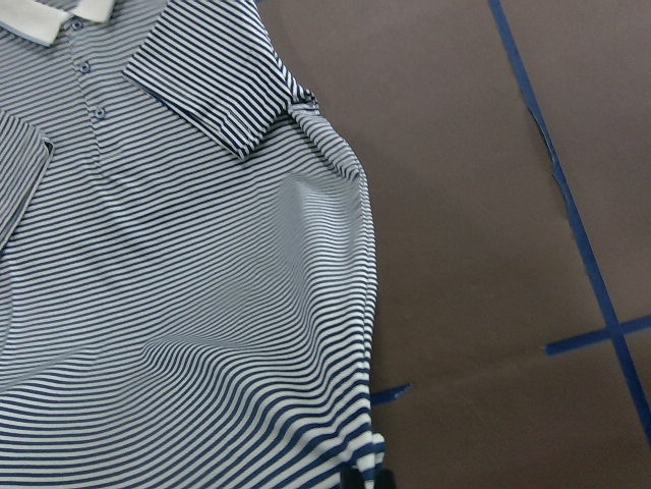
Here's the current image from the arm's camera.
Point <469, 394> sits 40.5 centimeters from the camera.
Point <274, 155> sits 44.5 centimeters from the camera.
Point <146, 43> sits 46.6 centimeters from the camera.
